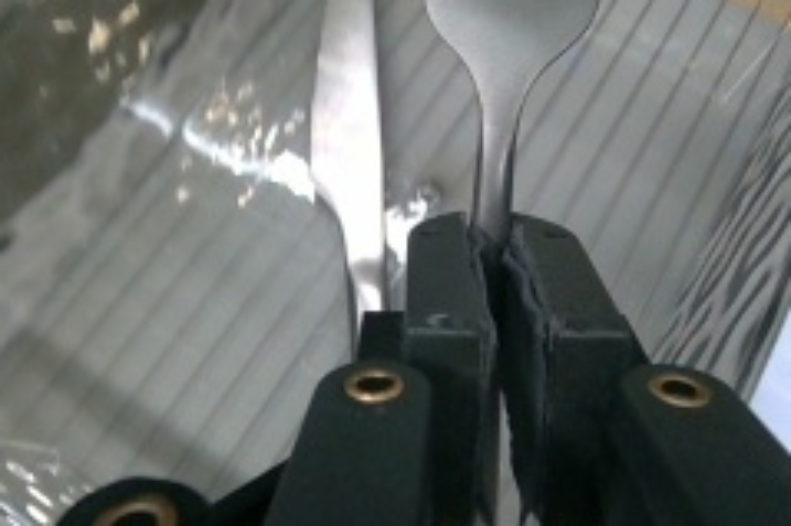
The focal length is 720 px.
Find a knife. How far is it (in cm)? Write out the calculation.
Position in the image: (349, 153)
Opposite edges: (312, 132), (378, 132)
Apparent size = 378 − 312 = 66 px
Actual size ≈ 2.0 cm
Distance = focal length × actual size ÷ apparent size = 720 × 2.0 ÷ 66 = 21.8 cm
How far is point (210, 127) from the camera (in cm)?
21.5
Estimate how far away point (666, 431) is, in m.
0.06
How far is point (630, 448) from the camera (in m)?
0.07
